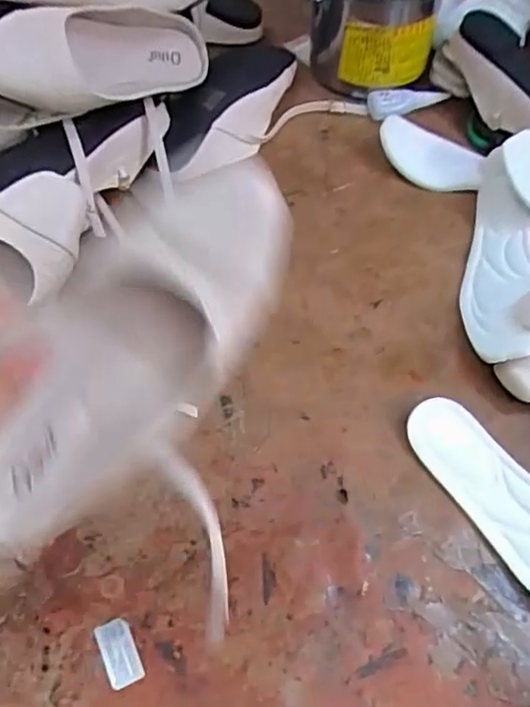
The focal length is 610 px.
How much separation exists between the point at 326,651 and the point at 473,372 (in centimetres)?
24.4

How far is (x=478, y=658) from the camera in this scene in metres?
0.37

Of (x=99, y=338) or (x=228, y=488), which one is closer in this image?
(x=99, y=338)

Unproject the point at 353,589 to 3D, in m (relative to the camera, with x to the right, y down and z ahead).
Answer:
(0.059, 0.158, 0.396)

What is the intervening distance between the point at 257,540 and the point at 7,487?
0.17 meters

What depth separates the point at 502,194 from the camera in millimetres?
576

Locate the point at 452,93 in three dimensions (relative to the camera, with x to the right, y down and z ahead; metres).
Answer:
(0.203, -0.280, 0.665)

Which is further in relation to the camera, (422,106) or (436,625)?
(422,106)

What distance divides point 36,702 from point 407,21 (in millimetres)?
650

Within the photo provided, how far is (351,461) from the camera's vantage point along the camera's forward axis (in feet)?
1.47

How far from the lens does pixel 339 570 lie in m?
0.40

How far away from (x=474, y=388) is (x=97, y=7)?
0.46m

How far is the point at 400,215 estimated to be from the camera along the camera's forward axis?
58.0 centimetres

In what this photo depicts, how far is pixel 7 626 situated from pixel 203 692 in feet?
0.43

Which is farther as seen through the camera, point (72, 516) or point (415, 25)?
point (415, 25)

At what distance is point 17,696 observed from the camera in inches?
14.27

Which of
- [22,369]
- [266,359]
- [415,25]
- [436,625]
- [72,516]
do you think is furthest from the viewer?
[415,25]

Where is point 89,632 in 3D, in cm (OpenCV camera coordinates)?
(-11.2, 17.8, 38.5)

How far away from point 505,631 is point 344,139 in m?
0.49

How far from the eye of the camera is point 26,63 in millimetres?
524

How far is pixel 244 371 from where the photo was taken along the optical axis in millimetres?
498

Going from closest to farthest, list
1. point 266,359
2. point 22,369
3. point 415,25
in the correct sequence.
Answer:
point 22,369 → point 266,359 → point 415,25

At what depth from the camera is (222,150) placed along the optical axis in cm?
66.3
